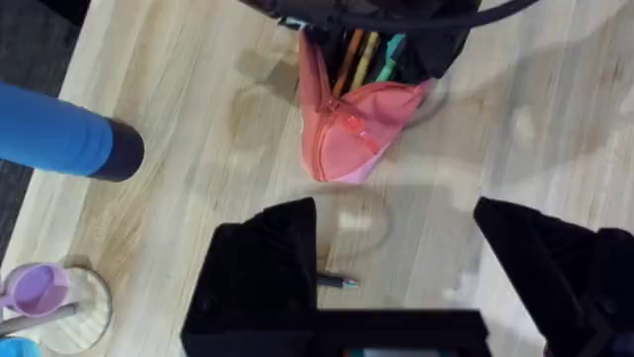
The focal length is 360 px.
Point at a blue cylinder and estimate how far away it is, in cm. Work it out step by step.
Location: (60, 139)
Edges: (57, 171), (75, 106)
Apparent size = √((75 − 57)² + (171 − 106)²) = 67 px
Actual size ≈ 6.8 cm
Distance = focal length × actual size ÷ apparent size = 360 × 6.8 ÷ 67 = 36.5 cm
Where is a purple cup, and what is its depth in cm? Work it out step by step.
Location: (36, 283)
Edges: (34, 263), (34, 316)
Apparent size = 316 − 263 = 53 px
Actual size ≈ 5.6 cm
Distance = focal length × actual size ÷ apparent size = 360 × 5.6 ÷ 53 = 38.0 cm
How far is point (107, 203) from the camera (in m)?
0.458
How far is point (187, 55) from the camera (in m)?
0.465
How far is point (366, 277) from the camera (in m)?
0.399
